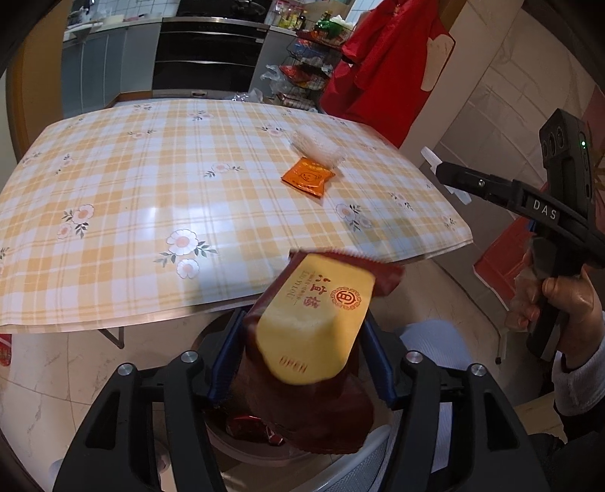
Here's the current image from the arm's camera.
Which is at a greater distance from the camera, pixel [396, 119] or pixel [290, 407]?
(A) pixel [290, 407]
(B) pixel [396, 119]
(B)
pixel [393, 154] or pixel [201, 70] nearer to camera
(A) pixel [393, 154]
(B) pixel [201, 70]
(A)
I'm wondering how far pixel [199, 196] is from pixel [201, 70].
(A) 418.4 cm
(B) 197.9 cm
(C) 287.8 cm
(B)
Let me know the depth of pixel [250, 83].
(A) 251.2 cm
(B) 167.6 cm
(B)
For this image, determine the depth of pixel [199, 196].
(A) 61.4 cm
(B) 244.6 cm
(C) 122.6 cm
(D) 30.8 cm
(D)
